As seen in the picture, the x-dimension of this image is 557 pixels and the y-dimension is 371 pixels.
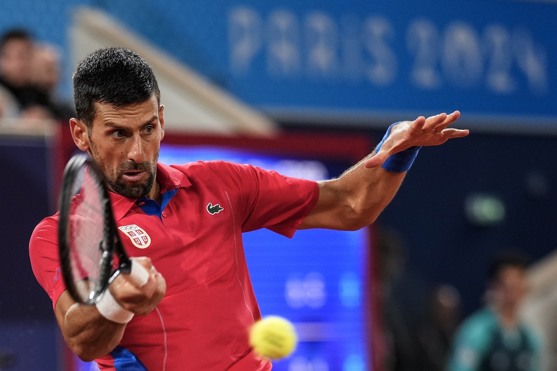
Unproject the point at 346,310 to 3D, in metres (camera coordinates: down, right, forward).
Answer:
(0.85, 0.46, 10.77)

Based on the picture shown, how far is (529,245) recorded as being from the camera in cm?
2037

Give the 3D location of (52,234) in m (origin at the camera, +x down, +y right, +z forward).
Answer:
(0.14, -0.66, 4.64)

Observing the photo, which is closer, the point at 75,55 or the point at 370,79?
the point at 75,55

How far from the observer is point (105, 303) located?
157 inches

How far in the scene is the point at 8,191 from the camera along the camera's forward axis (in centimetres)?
902

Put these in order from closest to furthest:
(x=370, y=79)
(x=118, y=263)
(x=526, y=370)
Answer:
(x=118, y=263) → (x=526, y=370) → (x=370, y=79)

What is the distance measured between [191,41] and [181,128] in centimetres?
339

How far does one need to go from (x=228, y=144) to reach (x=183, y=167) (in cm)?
486

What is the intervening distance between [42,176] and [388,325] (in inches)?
155

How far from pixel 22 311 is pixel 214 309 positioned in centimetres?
426

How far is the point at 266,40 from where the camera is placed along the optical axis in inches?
681

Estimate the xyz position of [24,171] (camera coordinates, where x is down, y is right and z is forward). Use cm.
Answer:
(-8, -148, 920)

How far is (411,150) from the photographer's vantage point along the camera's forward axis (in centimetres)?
536

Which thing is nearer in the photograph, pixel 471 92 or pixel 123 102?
pixel 123 102

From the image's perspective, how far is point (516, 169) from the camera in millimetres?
20359

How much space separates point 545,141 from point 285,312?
10471 mm

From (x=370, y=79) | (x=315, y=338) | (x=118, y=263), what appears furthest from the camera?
(x=370, y=79)

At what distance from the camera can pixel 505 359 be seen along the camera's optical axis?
12203 mm

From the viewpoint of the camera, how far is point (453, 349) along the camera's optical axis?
541 inches

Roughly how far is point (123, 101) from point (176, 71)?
8.86 m

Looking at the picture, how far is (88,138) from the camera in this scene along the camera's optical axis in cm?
493

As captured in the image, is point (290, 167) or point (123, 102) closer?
point (123, 102)
